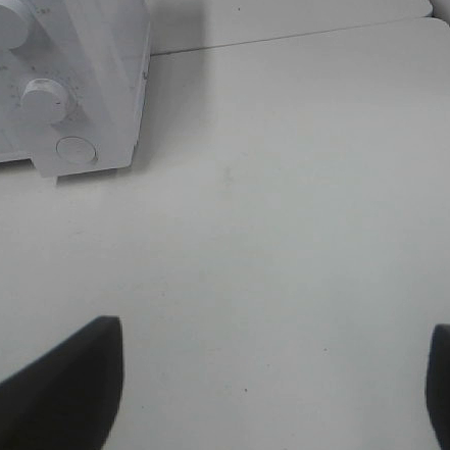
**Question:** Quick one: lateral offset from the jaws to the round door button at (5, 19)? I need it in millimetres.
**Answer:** Around 200 millimetres to the left.

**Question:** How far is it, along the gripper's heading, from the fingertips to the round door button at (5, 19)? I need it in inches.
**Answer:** 12.5 inches forward.

